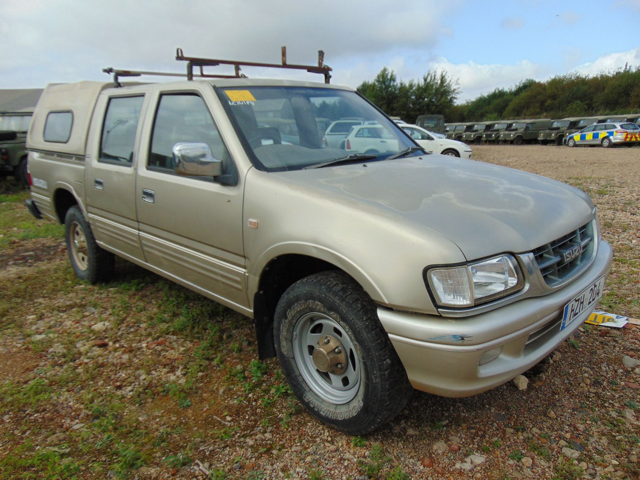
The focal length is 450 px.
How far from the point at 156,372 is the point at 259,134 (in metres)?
1.66

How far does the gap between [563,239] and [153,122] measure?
105 inches

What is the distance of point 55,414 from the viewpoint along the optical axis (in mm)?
2484

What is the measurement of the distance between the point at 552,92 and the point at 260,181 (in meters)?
51.2

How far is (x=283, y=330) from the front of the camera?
2307 millimetres

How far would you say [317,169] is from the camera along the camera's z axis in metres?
2.50

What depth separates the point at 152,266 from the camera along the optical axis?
3.29 meters

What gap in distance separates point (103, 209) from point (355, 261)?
2569mm

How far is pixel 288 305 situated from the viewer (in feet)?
7.33

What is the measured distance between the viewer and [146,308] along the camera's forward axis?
3814 mm

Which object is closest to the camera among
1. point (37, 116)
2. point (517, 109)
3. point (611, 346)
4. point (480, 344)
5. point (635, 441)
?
point (480, 344)

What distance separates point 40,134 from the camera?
4.48 meters

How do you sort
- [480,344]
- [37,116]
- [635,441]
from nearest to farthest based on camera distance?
[480,344] < [635,441] < [37,116]

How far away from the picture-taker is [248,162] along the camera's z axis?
244 cm

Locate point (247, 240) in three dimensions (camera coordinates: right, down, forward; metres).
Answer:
(-0.39, 0.00, 2.40)

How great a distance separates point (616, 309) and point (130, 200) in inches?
146

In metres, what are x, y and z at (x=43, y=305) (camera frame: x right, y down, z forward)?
(-2.42, 0.58, 3.90)

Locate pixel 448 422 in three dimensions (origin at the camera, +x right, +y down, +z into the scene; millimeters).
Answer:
(674, 956, 2328)

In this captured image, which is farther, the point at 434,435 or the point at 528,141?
the point at 528,141

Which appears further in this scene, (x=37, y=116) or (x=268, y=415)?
(x=37, y=116)

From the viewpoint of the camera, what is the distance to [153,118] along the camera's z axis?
310 cm

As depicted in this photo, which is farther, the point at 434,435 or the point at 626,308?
the point at 626,308

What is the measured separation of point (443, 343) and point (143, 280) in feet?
11.4
